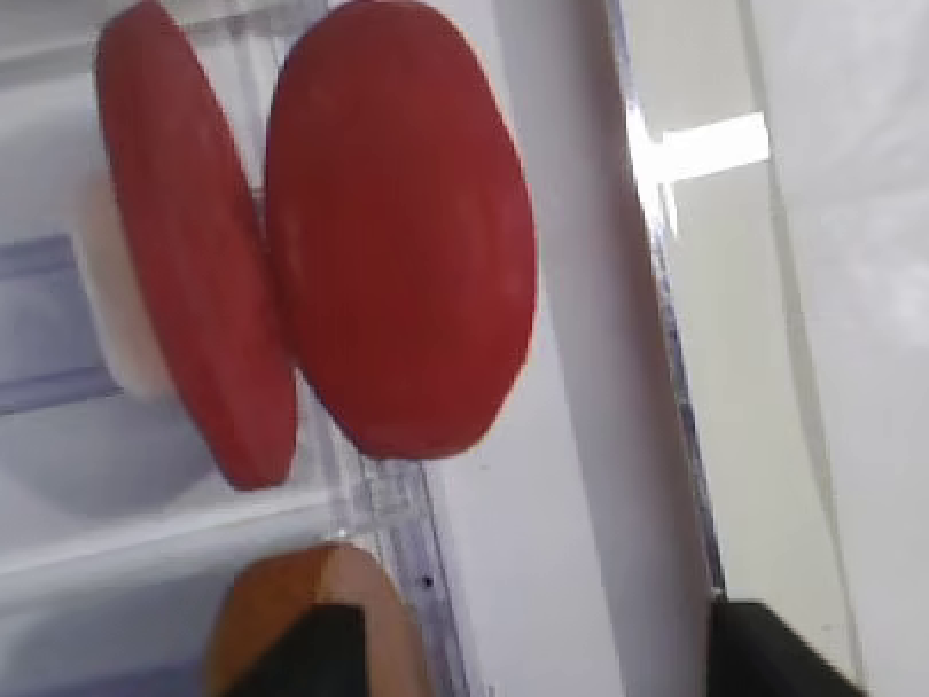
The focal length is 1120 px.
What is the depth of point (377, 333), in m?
0.188
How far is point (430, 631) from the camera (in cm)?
25.3
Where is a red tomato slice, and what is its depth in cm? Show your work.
Location: (189, 214)
Opposite edges: (132, 7), (262, 487)
Span in the image = √((262 - 132)² + (487 - 7)²) = 497 px
Real span ≈ 8.1 cm
Depth = focal length · real span / span in the image = 1120 · 8.1 / 497 = 18.3 cm
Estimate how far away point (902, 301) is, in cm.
25.0
